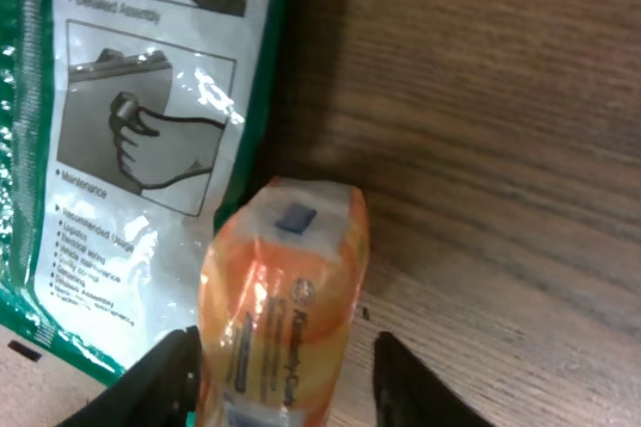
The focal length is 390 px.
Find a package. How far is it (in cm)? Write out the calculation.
Location: (288, 252)
Edges: (199, 300), (353, 308)
Size in the image = √((353 − 199)² + (308 − 300)²) = 154 px
Actual size ≈ 3.1 cm
Distance from the camera = focal length × actual size / size in the image = 390 × 3.1 / 154 = 7.9 cm
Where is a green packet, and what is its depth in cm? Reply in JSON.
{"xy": [97, 93], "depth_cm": 10.3}
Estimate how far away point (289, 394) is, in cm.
7.5
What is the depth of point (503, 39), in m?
0.084
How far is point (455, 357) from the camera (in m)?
0.106
